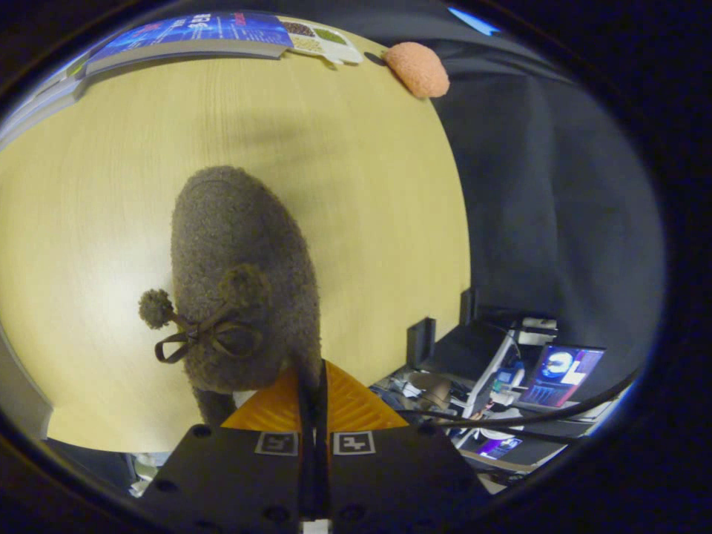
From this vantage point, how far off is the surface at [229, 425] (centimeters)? Roughly 6.4 cm
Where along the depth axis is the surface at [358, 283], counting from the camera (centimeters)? Roughly 28.2 cm
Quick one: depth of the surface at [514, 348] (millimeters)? Roughly 888 mm
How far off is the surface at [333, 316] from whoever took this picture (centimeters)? Roughly 26.0 cm
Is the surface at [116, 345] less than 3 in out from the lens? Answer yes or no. No
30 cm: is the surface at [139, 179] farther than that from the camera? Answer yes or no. No
